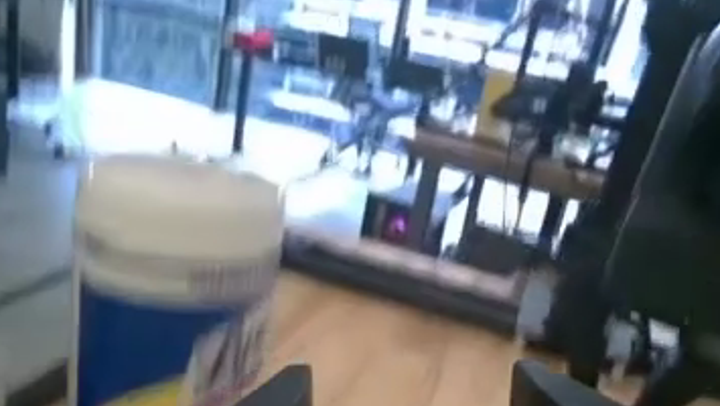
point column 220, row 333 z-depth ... 0.32 m
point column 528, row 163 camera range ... 1.96 m
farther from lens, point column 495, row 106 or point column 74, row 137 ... point column 74, row 137
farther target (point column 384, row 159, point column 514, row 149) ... point column 384, row 159
